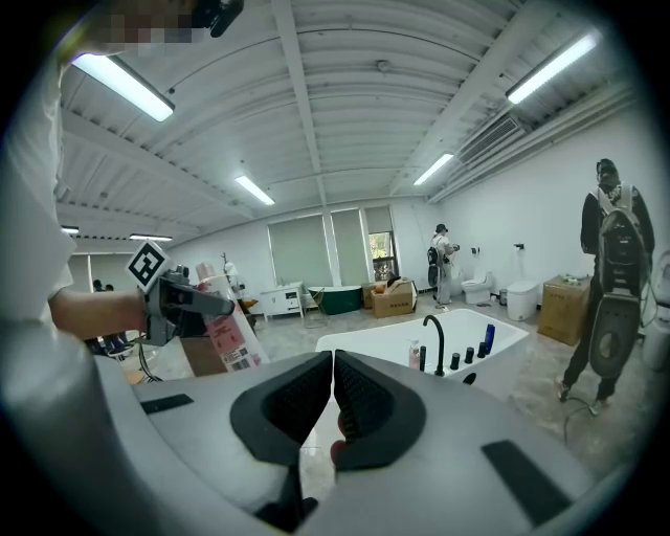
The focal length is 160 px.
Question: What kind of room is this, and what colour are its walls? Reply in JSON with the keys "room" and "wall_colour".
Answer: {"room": "large indoor room with bathroom fixtures", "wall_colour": "white"}

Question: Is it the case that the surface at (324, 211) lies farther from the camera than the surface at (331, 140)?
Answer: Yep

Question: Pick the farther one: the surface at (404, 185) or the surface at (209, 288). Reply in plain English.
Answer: The surface at (404, 185), by depth.

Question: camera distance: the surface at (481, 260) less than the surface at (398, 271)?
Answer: Yep

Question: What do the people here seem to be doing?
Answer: Using hand-held grippers among bathroom fixtures, perhaps recording demonstrations

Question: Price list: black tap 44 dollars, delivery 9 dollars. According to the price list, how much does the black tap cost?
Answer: 44 dollars

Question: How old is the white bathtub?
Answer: The photo doesn't show how old the bathtub is.

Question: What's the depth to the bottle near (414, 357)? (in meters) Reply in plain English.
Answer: Around 0.64 m.

